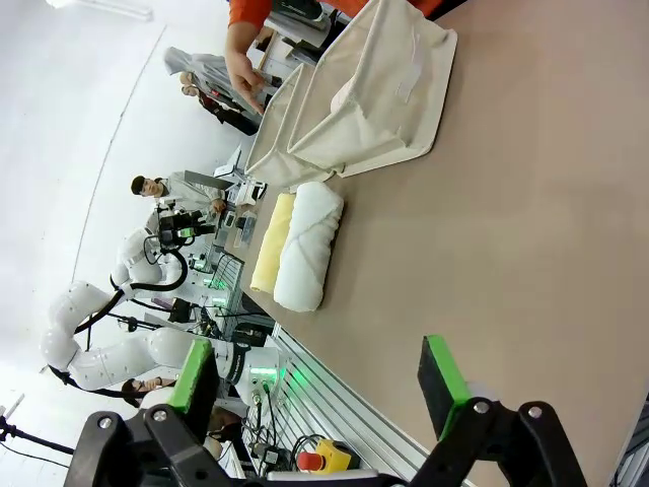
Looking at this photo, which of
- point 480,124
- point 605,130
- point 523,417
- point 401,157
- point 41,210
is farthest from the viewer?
point 41,210

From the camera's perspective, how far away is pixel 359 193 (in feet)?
1.985

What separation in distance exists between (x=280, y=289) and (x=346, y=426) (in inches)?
13.06

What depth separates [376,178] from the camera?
1.863 ft

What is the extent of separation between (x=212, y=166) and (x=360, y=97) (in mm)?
4871

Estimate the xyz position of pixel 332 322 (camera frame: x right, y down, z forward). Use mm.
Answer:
(9, 110, 565)

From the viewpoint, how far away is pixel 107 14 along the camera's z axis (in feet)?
13.668

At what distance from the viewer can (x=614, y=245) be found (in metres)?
0.210

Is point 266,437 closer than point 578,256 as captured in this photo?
No

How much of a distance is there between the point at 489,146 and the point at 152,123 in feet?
17.194

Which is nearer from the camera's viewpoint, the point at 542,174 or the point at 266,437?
the point at 542,174

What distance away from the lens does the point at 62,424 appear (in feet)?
9.374

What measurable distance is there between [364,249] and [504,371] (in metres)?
0.302

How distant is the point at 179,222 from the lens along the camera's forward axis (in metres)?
1.029

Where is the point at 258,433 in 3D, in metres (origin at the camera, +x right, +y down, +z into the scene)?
(-0.211, 0.560, 1.023)

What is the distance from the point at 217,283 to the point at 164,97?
11.678ft

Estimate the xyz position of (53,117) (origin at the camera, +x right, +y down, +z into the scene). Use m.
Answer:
(-3.829, -1.884, 3.874)

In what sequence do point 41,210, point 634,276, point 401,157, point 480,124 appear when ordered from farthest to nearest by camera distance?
point 41,210 > point 401,157 > point 480,124 > point 634,276

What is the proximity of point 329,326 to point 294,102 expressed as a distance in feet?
1.422

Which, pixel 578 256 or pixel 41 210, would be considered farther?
pixel 41 210

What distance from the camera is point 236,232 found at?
253.7 centimetres

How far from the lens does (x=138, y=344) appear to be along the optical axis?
2.869 ft

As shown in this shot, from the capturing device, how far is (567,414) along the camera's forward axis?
206mm
